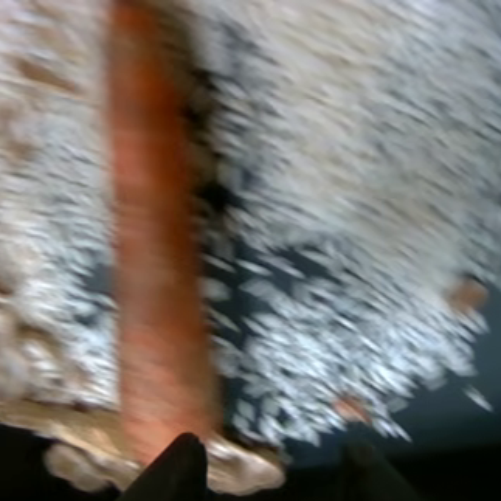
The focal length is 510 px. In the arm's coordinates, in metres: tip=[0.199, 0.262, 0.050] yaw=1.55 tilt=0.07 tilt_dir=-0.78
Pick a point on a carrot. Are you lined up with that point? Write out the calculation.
Carrot: pixel (168, 380)
Where the gripper would land: (281, 311)
Gap right in the image ≈ -0.027 m
Gap up in the image ≈ -0.009 m
Image right, in the arm's axes = (cos(yaw), sin(yaw)) = (cos(1.55), sin(1.55)) = (0.021, 1.000)
Image up, in the arm's axes = (-sin(yaw), cos(yaw)) = (-1.000, 0.021)
Move = gap right × image right + gap up × image up = -0.027 × (0.021, 1.000) + (-0.009) × (-1.000, 0.021) = (0.008, -0.027) m
Target = tip + move = (0.199, 0.262) + (0.008, -0.027) = (0.207, 0.235) m
Length of the move = √(0.008² + (-0.027)²) = 0.028 m
Lined up (within 0.02 m)? 0.028 ≥ 0.02, so no
